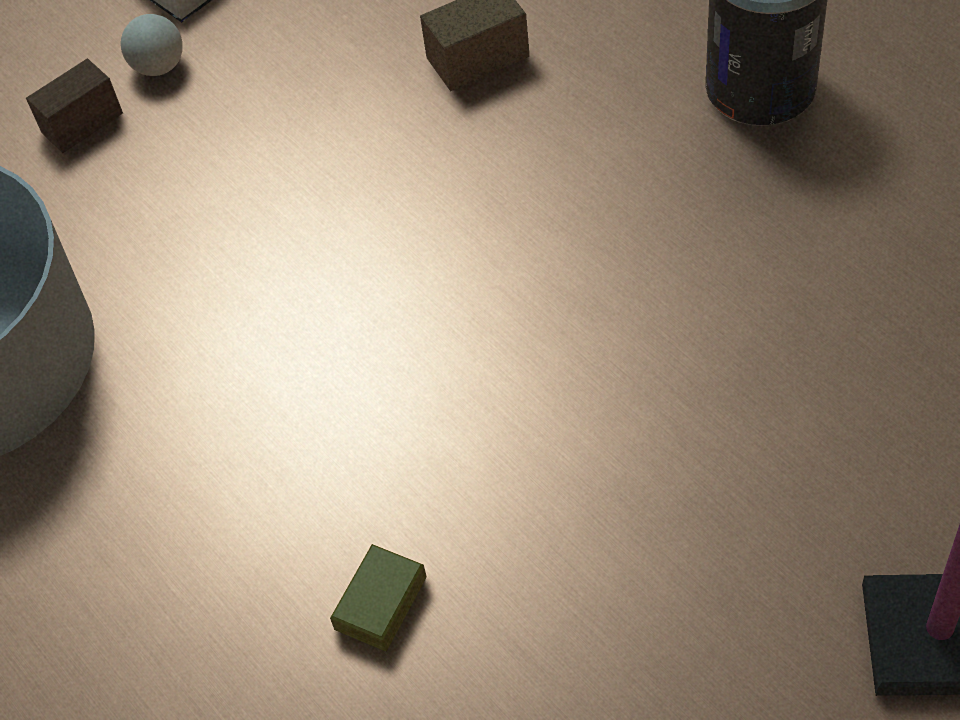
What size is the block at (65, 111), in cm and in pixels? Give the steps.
True size: about 5.8 cm
Opposite edges: (39, 128), (110, 82)
Apparent size = sqrt((110 - 39)^2 + (128 - 82)^2) = 85 px
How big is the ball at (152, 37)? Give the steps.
True size: about 4.2 cm
Opposite edges: (152, 14), (152, 75)
Apparent size = 75 - 14 = 61 px
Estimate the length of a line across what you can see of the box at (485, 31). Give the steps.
True size: about 7.7 cm
Opposite edges: (426, 57), (525, 14)
Apparent size = sqrt((525 - 426)^2 + (57 - 14)^2) = 108 px
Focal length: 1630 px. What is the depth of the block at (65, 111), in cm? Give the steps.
Depth = focal length * true size / apparent size = 1630 * 5.8 / 85 = 111.2 cm
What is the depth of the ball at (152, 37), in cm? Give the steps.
Depth = focal length * true size / apparent size = 1630 * 4.2 / 61 = 112.2 cm
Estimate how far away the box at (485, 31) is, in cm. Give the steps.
Depth = focal length * true size / apparent size = 1630 * 7.7 / 108 = 116.2 cm
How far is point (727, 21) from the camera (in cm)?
101.8
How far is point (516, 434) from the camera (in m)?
0.97
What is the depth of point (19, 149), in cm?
113.0
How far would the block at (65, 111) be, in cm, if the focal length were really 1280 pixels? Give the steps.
Depth = focal length * true size / apparent size = 1280 * 5.8 / 85 = 87.3 cm
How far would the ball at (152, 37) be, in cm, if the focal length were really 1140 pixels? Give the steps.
Depth = focal length * true size / apparent size = 1140 * 4.2 / 61 = 78.5 cm
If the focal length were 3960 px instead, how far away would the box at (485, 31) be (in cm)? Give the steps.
Depth = focal length * true size / apparent size = 3960 * 7.7 / 108 = 282.3 cm
